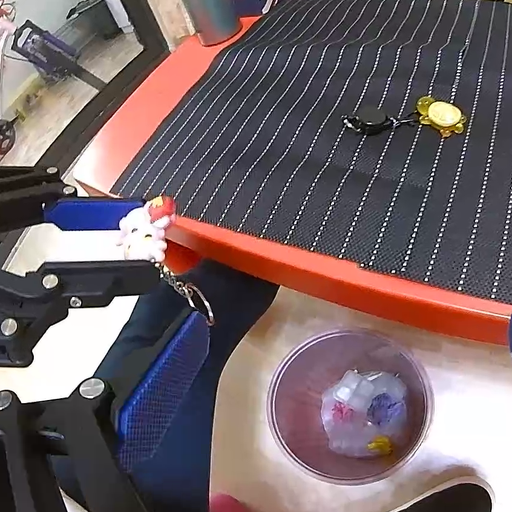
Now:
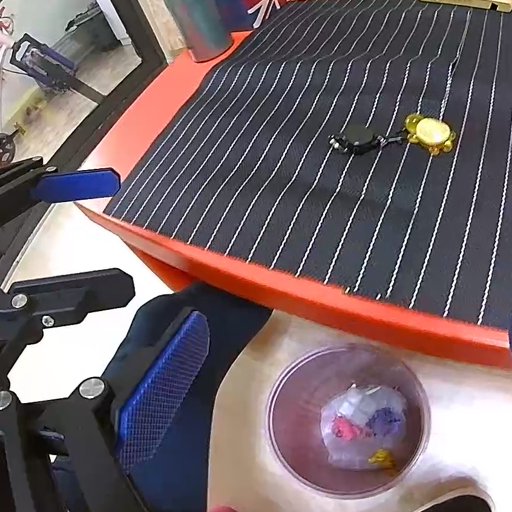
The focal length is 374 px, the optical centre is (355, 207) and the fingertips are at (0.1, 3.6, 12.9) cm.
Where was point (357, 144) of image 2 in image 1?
[370, 125]
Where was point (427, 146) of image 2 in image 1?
[438, 127]
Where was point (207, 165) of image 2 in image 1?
[218, 144]
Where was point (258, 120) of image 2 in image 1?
[269, 101]
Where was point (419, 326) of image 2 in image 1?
[433, 300]
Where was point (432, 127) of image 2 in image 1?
[444, 110]
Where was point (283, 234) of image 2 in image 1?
[296, 210]
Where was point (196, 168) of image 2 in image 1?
[207, 147]
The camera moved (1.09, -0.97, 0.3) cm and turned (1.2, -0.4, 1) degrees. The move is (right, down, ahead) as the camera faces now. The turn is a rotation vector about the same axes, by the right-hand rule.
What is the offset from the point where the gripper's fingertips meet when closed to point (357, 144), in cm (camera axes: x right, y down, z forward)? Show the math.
In image 1: (370, 125)
Lens distortion: small
Corrected for the turn = (370, 125) rotated by (-1.2, 0.4, -1) degrees = (371, 133)
Shift in x = 371 − 357 = 14 px
Pixels from centre = 371 − 355 = 16 px
Depth = (focal length × move right − pixels from centre × move ahead) ÷ shift = (374 × 1.09 − 16 × 0.3) ÷ 14 = (407.66 − 4.8) ÷ 14 = 402.86 ÷ 14 = 28.8 cm
Right of the camera = (x − centre x) × depth ÷ focal length = (357 − 355) × 28.8 ÷ 374 = 0.2 cm
Down from the camera = (y − centre y) × depth ÷ focal length = (144 − 207) × 28.8 ÷ 374 = -4.9 cm
From the fingertips = (right, down, depth) − fingertips = (0.2, -4.9, 28.8) − (0.1, 3.6, 12.9) = (0.1, -8.5, 15.9) cm
Would closing now pinch that exact spot? no
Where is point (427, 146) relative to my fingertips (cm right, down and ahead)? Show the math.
In image 1: (438, 127)
Lens distortion: too large to triangulate
Depth by eye ≈ 27.8 cm
Right of the camera ≈ 5.4 cm
Down from the camera ≈ -4.7 cm
From the fingertips = (right, down, depth) − fingertips = (5.4, -4.7, 27.8) − (0.1, 3.6, 12.9) = (5.3, -8.3, 14.9) cm
Would closing now pinch that exact spot? no
